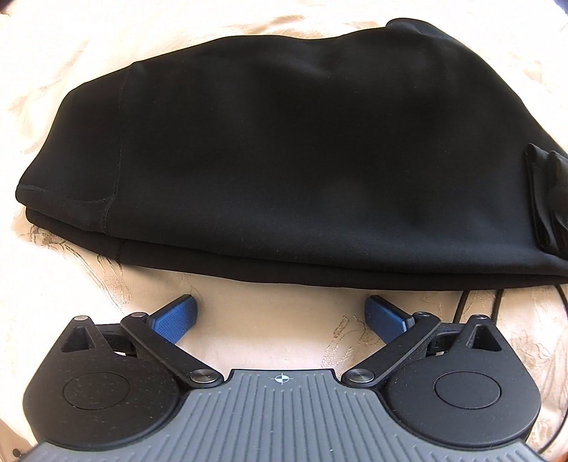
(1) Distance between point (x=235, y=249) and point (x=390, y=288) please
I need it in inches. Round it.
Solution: Roughly 3 inches
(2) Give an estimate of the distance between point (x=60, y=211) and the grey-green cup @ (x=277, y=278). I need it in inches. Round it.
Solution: No grey-green cup visible
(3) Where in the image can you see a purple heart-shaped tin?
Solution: No purple heart-shaped tin in view
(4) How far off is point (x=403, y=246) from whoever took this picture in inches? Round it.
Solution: Roughly 5 inches
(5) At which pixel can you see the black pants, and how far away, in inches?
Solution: (x=284, y=141), 5 inches
